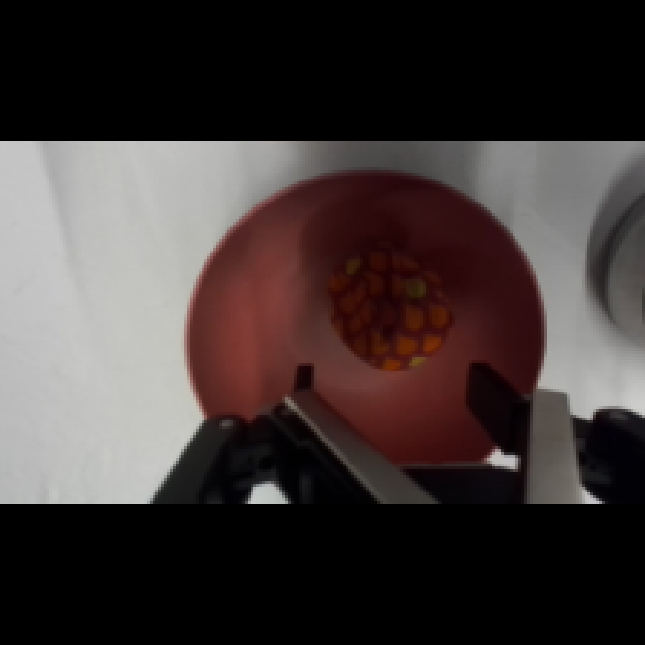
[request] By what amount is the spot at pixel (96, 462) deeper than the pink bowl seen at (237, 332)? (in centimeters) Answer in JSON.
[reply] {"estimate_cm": 5.9}
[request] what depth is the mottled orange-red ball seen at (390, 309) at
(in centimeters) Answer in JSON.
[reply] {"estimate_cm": 20.5}
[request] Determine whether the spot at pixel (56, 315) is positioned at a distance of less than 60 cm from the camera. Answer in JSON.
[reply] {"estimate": true}
